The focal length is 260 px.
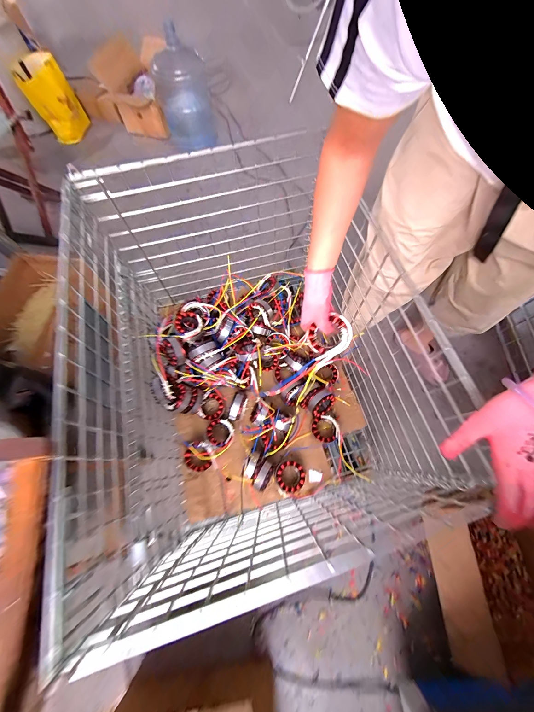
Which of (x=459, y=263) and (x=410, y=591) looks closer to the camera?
(x=459, y=263)

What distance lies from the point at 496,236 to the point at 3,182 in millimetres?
1783

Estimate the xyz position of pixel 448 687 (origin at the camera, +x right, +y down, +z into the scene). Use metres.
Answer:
(0.420, 0.767, 0.606)

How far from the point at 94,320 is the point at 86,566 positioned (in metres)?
0.413

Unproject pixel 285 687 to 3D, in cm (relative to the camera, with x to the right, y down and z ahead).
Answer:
(4.9, 89.7, 70.9)

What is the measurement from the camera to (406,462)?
23.91 inches

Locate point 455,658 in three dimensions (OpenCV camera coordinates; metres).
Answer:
(0.460, 0.736, 0.638)

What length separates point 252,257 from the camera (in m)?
0.897

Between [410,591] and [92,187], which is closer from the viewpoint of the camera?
[92,187]

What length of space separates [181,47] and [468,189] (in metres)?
1.616

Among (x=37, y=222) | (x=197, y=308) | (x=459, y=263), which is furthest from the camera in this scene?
(x=37, y=222)

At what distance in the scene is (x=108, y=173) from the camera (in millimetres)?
559

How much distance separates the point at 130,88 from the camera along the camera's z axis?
1.416 m

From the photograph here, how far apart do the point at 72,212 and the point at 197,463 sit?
2.246ft

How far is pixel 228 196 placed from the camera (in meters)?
0.677

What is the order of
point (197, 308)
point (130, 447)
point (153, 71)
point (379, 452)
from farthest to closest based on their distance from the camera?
point (153, 71)
point (197, 308)
point (379, 452)
point (130, 447)

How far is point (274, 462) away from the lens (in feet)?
2.468

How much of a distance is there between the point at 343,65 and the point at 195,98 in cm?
156.1

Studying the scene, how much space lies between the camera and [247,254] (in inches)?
34.58

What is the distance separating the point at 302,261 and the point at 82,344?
757 millimetres

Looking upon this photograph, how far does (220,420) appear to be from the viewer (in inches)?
31.57

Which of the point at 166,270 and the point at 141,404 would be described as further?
the point at 166,270

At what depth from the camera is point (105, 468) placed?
0.460m
